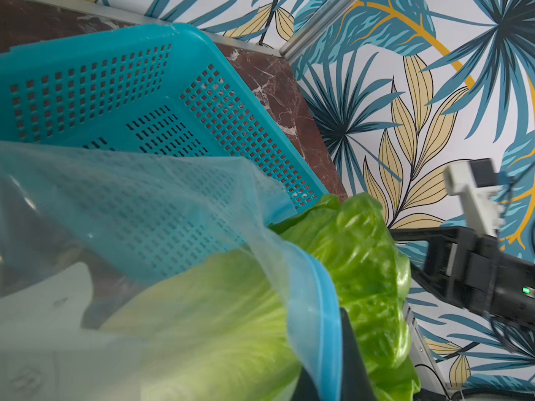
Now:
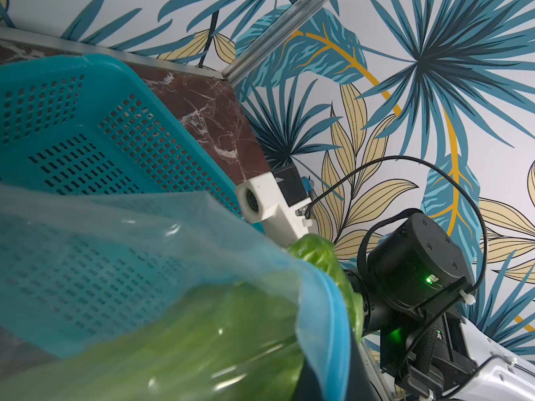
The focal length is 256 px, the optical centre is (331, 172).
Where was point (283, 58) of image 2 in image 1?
[341, 31]
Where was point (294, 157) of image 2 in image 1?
[349, 136]
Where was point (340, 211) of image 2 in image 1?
[397, 193]
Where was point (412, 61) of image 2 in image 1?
[492, 25]
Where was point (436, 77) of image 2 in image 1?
[521, 42]
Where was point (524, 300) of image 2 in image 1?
out of view
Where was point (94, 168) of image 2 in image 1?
[177, 138]
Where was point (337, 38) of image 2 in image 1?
[402, 6]
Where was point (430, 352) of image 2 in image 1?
moved
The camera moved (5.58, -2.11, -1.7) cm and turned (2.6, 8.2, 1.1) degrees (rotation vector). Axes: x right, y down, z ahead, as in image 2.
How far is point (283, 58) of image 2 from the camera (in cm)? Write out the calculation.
Same point in image 1: (341, 31)
Lens distortion: small, but non-square pixels can throw off triangulation
Depth ≈ 70.5 cm
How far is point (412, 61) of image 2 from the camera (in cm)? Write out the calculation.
Same point in image 1: (492, 25)
Lens distortion: small, but non-square pixels can throw off triangulation
Depth ≈ 59.0 cm
